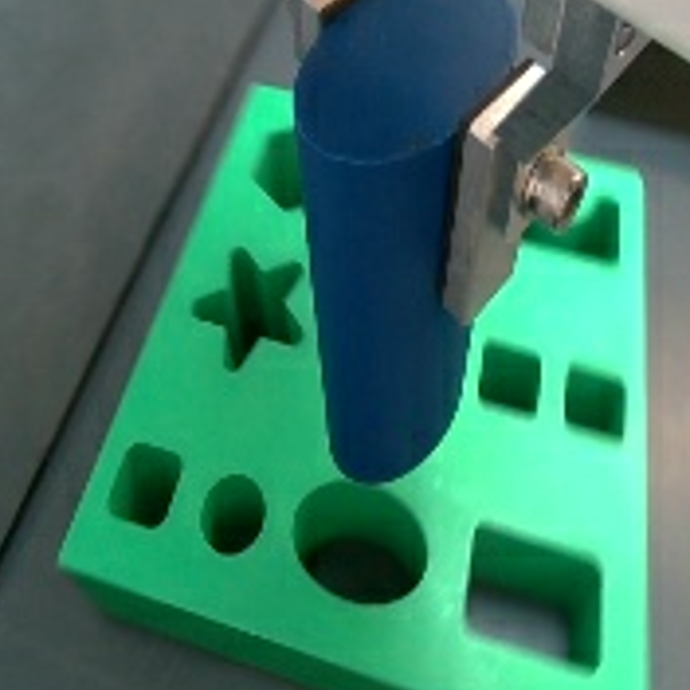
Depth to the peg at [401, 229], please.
119 millimetres.
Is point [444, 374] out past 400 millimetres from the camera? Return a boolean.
False
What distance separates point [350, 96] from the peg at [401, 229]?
22 millimetres.
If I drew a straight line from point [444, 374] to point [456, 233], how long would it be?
44 millimetres.
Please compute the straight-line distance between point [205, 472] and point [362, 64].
177 millimetres.
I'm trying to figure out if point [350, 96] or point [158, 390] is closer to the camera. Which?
Point [350, 96].
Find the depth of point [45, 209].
334 millimetres.
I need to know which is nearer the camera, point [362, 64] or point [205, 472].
Point [362, 64].
